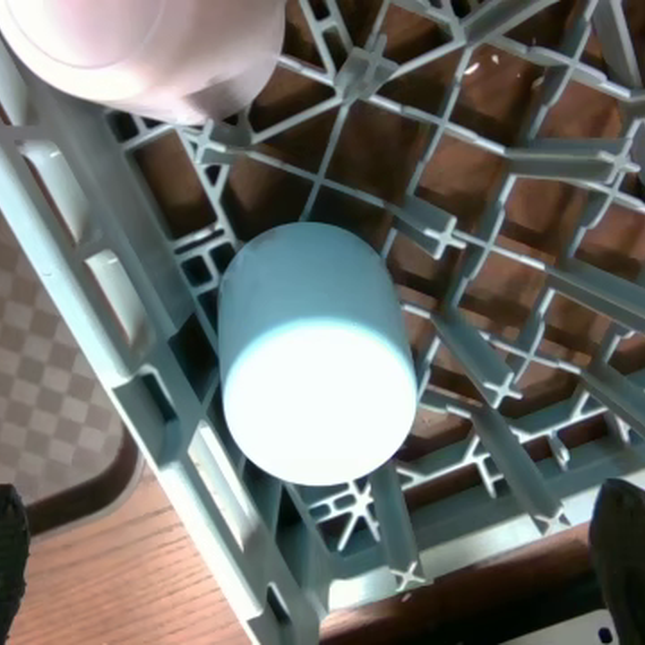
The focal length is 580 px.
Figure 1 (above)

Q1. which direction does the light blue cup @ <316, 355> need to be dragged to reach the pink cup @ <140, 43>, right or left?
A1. Left.

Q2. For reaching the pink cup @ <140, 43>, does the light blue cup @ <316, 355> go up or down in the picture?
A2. Up.

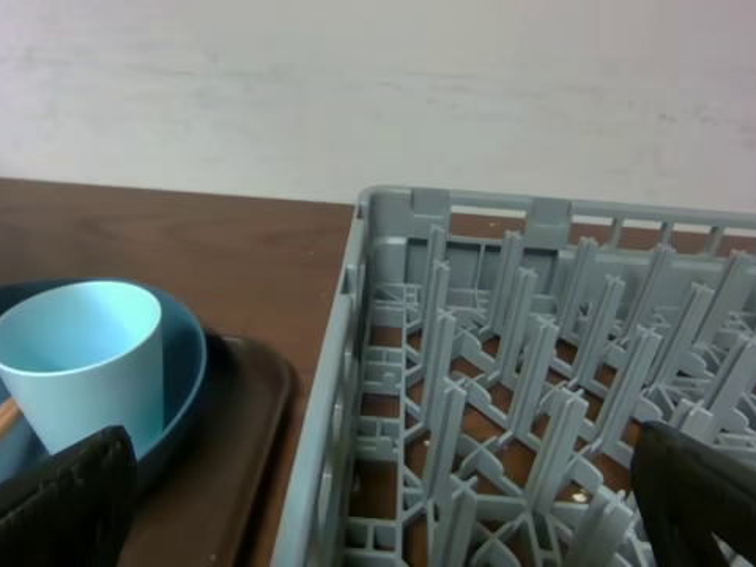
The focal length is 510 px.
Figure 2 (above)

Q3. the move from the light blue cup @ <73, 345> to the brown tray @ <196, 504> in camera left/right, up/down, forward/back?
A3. Right: 69 mm, then down: 80 mm, then back: 11 mm.

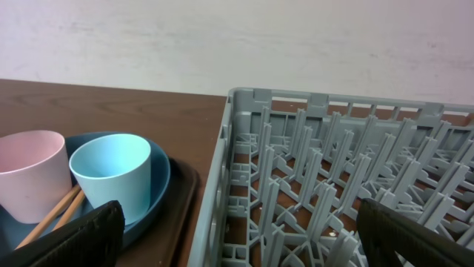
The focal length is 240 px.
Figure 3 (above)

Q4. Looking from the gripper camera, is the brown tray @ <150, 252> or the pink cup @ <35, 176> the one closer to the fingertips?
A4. The brown tray.

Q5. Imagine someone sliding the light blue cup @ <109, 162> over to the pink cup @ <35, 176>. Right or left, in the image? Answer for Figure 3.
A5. Left.

